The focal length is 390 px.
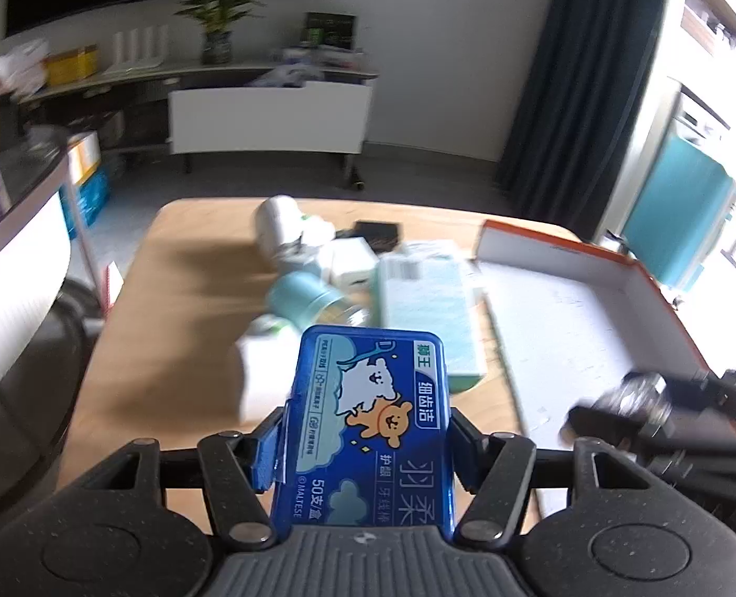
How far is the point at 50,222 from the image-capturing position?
0.42 meters

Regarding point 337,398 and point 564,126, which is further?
point 564,126

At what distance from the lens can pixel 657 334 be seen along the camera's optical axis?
340 millimetres

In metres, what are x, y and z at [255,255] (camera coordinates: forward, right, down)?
(0.344, -0.101, -0.040)

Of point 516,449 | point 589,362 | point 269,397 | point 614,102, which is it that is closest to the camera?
point 516,449

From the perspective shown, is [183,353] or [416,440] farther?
[183,353]

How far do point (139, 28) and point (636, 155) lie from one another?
68.51 inches

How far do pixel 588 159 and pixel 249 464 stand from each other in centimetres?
130.5

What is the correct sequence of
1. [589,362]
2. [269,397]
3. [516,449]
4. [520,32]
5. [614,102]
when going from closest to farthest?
1. [516,449]
2. [269,397]
3. [589,362]
4. [614,102]
5. [520,32]

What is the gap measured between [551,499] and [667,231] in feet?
4.28

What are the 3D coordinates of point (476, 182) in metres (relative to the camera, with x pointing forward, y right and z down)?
(1.575, 0.457, -0.496)

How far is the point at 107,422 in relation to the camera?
0.623 feet

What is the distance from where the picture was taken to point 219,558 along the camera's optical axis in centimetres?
5.1

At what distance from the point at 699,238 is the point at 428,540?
1.38m

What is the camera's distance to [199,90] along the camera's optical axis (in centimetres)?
88.9

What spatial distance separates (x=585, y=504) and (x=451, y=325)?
0.19 meters

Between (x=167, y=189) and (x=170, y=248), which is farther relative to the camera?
(x=167, y=189)

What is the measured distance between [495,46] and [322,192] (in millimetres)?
929

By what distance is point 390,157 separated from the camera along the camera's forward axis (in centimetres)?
159.2

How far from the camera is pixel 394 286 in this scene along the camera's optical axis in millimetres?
264

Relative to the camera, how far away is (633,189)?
1199mm

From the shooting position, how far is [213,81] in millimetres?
970

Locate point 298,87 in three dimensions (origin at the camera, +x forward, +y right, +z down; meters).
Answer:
(0.959, -0.186, -0.583)
